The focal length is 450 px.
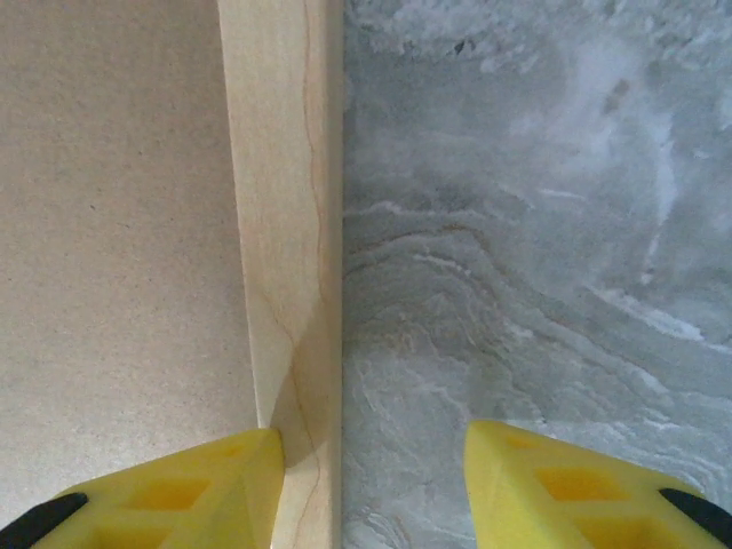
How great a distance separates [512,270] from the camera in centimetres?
8.7

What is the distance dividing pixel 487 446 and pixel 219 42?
8.4 cm

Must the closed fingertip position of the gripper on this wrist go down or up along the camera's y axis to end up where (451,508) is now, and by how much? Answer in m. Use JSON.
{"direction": "down", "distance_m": 0.025}

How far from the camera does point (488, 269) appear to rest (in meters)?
0.087

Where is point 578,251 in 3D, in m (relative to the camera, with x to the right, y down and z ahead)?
(0.040, -0.005, 0.084)

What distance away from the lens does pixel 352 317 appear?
0.312 feet

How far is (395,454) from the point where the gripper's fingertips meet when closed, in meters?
0.019

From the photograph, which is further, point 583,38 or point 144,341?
point 144,341

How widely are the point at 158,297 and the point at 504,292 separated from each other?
7.4cm

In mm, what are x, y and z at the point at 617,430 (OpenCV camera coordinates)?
(56, 35, 99)

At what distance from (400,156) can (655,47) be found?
0.141 feet

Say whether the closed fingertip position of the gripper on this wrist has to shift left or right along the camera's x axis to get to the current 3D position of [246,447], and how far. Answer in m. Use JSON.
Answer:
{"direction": "left", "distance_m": 0.023}

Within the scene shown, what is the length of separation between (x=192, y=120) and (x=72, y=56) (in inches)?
0.92

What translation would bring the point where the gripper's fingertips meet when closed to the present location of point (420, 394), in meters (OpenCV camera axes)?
(0.011, -0.008, 0.008)

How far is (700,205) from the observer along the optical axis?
78 millimetres

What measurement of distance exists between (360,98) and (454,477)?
90 millimetres

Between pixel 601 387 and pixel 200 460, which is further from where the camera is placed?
pixel 601 387

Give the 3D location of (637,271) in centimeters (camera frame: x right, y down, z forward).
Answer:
(5.1, -0.1, 8.4)

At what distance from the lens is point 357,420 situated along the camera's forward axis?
106mm

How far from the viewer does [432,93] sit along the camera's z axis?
0.075m

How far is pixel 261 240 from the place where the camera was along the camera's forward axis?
0.084m

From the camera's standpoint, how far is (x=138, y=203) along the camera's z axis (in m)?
0.090

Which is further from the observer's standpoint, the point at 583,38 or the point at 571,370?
the point at 571,370

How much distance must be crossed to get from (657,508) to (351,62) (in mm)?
80

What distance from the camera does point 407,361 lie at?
0.322 feet
